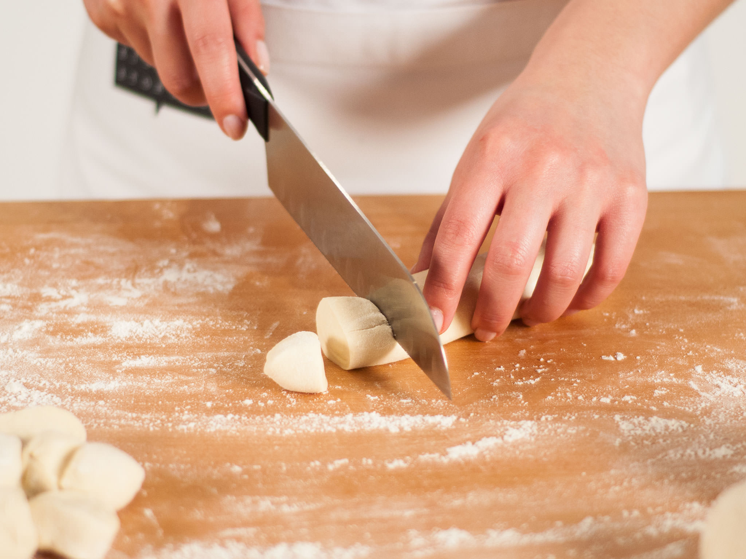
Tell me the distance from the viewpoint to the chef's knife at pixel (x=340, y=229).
Roughly 52.6cm.
